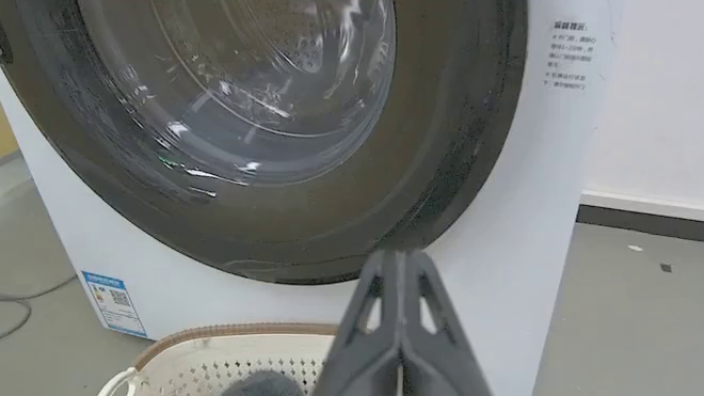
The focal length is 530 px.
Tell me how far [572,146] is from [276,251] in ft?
0.966

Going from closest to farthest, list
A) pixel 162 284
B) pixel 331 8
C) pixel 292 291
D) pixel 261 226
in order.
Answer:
1. pixel 331 8
2. pixel 261 226
3. pixel 292 291
4. pixel 162 284

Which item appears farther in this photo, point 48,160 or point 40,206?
point 40,206

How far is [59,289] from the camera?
948mm

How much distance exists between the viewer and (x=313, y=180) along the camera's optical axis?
19.79 inches

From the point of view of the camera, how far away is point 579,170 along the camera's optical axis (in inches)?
16.21

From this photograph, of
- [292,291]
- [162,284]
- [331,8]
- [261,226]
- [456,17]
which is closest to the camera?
[456,17]

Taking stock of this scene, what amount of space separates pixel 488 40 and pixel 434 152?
97mm

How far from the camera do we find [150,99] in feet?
1.860

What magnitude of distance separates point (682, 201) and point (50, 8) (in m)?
0.981

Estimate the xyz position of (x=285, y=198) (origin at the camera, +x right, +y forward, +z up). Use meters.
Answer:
(-0.064, 0.514, -0.001)

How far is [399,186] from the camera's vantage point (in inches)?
17.48

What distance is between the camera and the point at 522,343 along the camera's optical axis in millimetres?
530

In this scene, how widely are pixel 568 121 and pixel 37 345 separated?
33.06 inches

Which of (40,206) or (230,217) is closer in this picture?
(230,217)

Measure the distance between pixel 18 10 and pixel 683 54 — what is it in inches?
34.51

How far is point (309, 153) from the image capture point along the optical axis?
0.524 metres

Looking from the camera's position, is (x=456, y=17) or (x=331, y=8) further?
(x=331, y=8)

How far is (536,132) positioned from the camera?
0.410 meters

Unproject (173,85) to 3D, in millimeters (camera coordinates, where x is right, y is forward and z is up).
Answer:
(-186, 570, 116)

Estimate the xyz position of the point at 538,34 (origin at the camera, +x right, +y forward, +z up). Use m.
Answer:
(0.133, 0.373, 0.117)

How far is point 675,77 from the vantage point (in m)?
0.816

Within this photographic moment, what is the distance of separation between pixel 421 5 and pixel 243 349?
0.439m
